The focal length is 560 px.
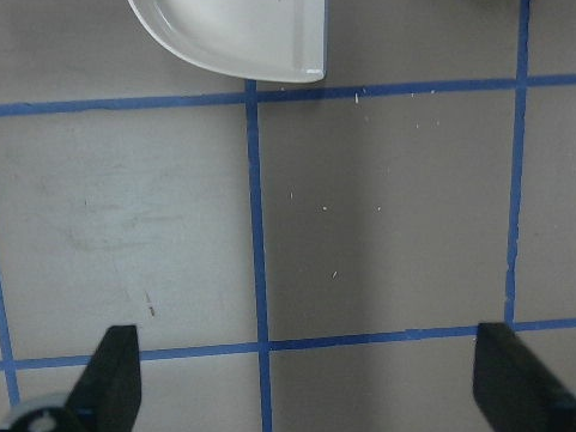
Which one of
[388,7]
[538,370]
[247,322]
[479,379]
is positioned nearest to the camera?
[538,370]

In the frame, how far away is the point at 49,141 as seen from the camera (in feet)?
1.550

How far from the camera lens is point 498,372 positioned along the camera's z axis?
13.3 cm

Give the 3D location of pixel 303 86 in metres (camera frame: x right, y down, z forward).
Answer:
(0.013, -0.111, 0.479)

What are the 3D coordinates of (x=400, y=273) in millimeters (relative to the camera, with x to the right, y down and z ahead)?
(105, 53, 531)

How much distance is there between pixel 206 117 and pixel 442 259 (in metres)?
0.253

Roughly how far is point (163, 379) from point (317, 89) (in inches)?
12.15

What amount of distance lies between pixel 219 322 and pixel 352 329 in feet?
0.415

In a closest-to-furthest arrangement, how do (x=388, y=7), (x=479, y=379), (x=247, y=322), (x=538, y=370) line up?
(x=538, y=370) < (x=479, y=379) < (x=388, y=7) < (x=247, y=322)

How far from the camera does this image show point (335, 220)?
51.2cm

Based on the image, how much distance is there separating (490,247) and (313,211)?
0.171 meters

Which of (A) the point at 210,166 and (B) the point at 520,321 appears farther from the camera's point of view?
(B) the point at 520,321

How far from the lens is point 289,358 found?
0.544 m

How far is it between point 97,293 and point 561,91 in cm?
45.4

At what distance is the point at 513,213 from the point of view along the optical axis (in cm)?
52.6

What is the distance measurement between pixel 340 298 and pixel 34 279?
282 millimetres

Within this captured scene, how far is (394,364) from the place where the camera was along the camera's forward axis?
1.822 ft

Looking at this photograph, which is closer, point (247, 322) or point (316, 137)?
point (316, 137)

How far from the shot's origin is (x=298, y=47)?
1.531ft

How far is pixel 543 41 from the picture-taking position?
19.21 inches

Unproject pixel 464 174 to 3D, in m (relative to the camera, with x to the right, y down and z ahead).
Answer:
(0.159, -0.038, 0.511)

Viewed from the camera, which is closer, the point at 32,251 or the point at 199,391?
the point at 32,251

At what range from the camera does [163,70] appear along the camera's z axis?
1.528ft
